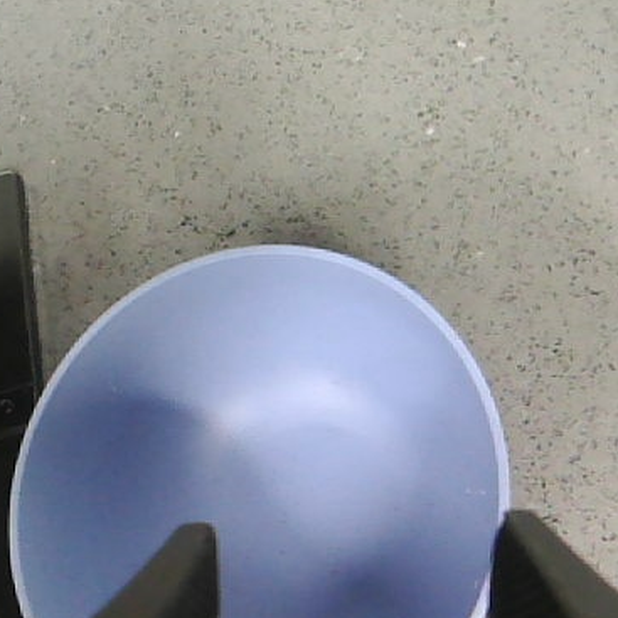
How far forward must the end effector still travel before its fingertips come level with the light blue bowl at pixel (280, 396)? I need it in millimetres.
188 mm

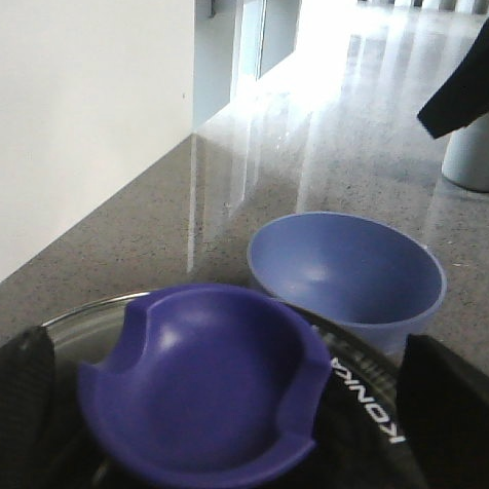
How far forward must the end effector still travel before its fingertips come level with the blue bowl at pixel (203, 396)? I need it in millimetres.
8 mm

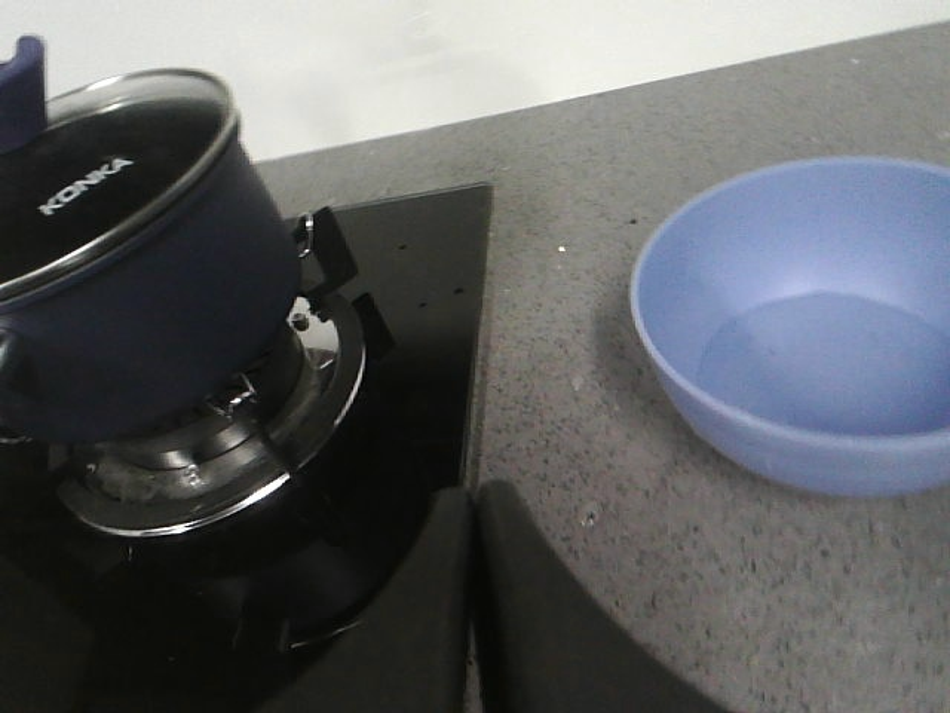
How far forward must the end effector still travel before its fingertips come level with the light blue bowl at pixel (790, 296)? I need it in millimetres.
228 mm

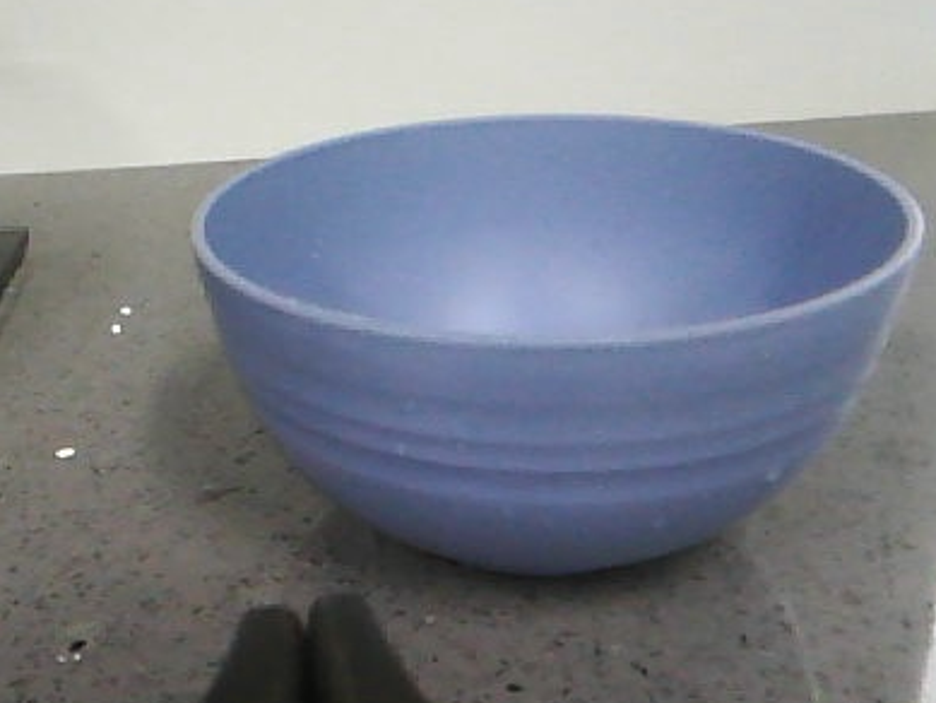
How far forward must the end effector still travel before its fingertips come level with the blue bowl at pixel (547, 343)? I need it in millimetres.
79 mm

